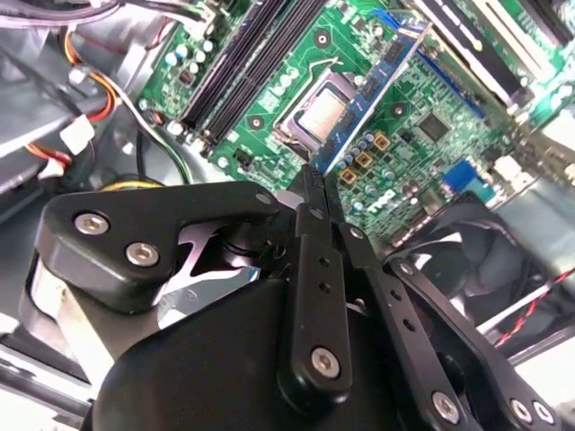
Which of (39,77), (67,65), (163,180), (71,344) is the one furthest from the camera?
(163,180)

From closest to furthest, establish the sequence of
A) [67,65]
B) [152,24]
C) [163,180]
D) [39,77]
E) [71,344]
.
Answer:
[71,344] < [39,77] < [67,65] < [152,24] < [163,180]

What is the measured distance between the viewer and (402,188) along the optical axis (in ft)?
0.960

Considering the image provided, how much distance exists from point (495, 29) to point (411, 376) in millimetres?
237

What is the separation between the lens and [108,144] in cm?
29.5

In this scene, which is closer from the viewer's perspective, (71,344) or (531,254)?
(71,344)

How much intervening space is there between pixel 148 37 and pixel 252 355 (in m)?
0.260

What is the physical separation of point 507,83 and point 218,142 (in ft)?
0.633

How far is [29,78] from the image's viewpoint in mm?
197

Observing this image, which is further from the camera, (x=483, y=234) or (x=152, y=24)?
(x=152, y=24)

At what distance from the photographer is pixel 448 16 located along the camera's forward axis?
16.9 cm

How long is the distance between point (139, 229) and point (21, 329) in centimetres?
17.0

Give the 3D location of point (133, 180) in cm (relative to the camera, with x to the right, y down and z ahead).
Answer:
(-13.4, -2.9, 31.1)

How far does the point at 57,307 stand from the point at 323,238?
0.073 m

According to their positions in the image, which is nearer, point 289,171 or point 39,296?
point 39,296

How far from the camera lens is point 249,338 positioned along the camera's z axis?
71 mm

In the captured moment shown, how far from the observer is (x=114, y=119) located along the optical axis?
0.933ft

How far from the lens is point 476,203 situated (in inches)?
8.82

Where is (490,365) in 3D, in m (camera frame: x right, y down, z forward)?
(0.052, 0.039, 0.090)

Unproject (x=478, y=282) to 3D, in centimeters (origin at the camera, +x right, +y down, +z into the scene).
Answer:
(10.5, 3.8, 19.3)

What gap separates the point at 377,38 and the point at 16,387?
0.302m

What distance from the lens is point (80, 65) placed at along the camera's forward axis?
0.231 meters

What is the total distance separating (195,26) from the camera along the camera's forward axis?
216 millimetres
